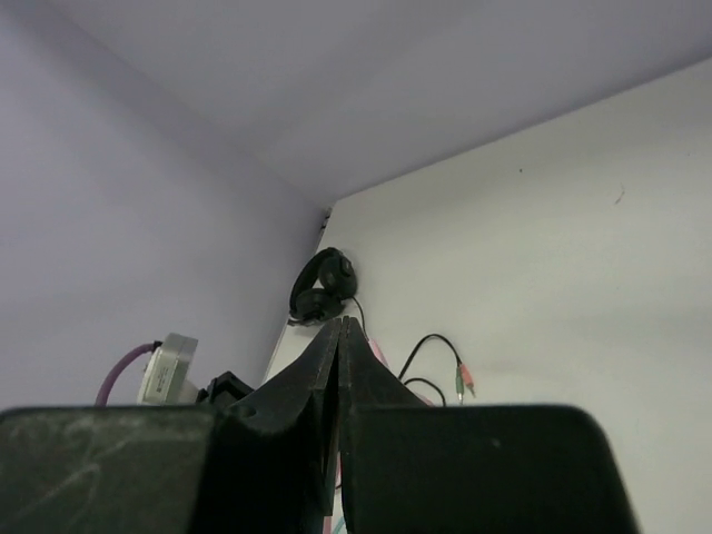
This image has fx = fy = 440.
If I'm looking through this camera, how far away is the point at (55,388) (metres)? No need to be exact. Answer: roughly 0.72 metres
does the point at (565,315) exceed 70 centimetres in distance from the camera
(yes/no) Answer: no
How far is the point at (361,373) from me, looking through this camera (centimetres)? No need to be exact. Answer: roughly 9 centimetres
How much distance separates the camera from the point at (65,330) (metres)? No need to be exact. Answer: roughly 0.74 metres
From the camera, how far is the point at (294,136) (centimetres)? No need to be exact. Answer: roughly 91 centimetres
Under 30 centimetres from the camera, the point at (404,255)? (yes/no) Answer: no
